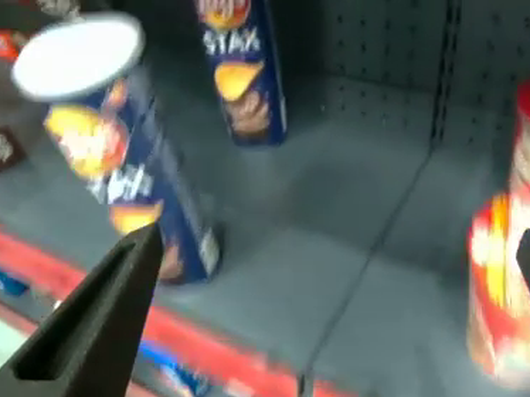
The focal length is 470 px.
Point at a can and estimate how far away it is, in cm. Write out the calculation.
Position in the image: (254, 91)
Edge pixels: (213, 76), (277, 64)
Size in the image = sqrt((277 - 213)^2 + (76 - 64)^2) = 65 px
Real size: about 6.3 cm
Depth = focal length * real size / size in the image = 470 * 6.3 / 65 = 45.6 cm
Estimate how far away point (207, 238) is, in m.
0.39
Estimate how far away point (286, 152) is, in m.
0.52
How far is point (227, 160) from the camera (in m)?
0.52
